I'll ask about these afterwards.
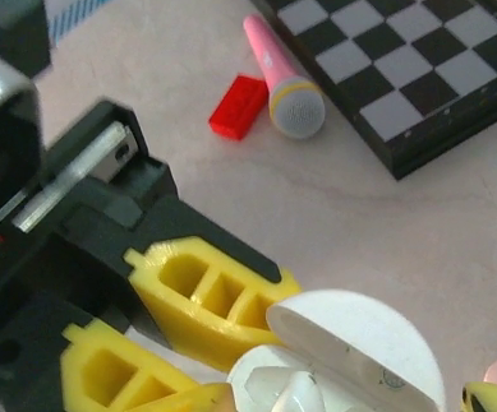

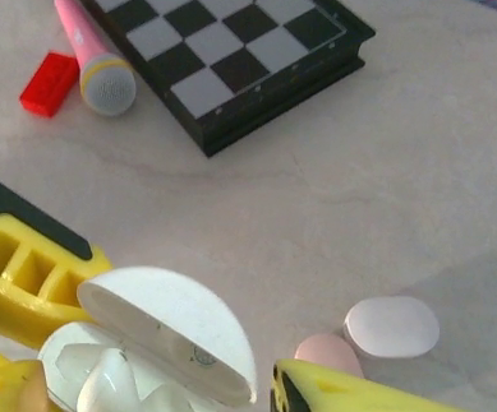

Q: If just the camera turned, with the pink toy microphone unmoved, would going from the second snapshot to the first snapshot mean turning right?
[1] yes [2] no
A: [2]
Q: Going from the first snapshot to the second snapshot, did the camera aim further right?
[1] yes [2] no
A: [1]
